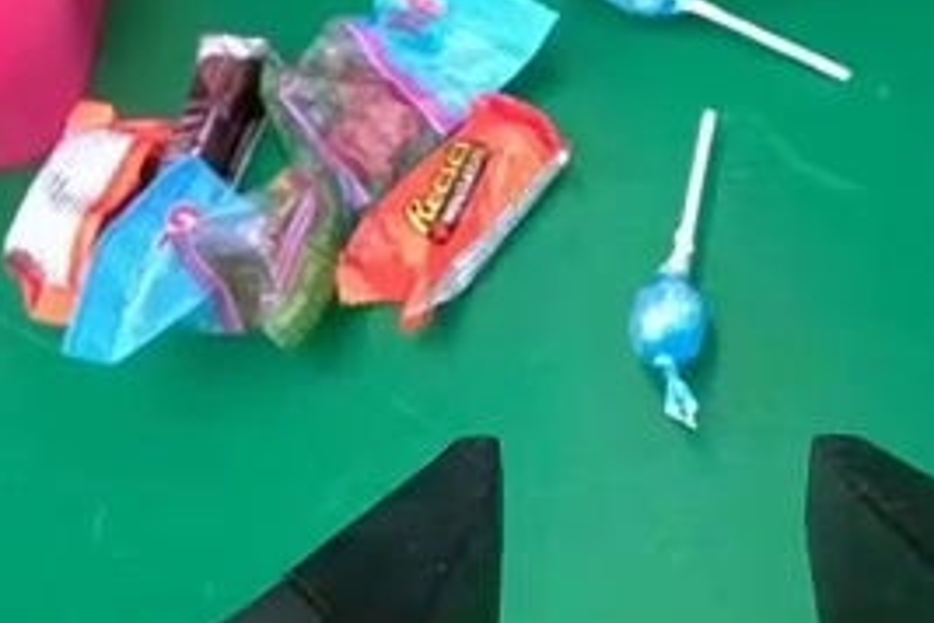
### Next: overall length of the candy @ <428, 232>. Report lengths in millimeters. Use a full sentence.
Based on the photo, the length of the candy @ <428, 232> is estimated at 72 mm.

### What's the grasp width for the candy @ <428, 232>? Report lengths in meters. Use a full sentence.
For the candy @ <428, 232>, the width is 0.032 m.

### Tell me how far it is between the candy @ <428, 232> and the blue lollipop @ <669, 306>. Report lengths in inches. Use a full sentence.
distance from the candy @ <428, 232> to the blue lollipop @ <669, 306> is roughly 2.8 in

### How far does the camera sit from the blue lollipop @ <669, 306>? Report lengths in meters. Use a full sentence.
Along the camera's viewing axis, the blue lollipop @ <669, 306> is 0.275 m out.

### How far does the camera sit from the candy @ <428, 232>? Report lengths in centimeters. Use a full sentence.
From where the picture was taken, the candy @ <428, 232> is about 30.5 cm away.

